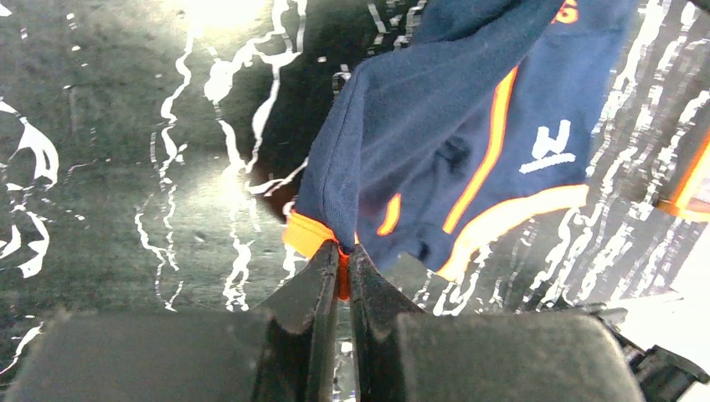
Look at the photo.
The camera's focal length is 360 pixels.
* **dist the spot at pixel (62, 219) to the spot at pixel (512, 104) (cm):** 29
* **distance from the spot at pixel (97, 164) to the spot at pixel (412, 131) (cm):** 16
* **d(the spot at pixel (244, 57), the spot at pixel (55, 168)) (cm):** 11
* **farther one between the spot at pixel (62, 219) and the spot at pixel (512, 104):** spot at pixel (512, 104)
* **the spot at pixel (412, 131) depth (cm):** 20
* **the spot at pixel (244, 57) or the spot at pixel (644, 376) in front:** spot at pixel (244, 57)
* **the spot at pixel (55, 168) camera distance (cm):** 17
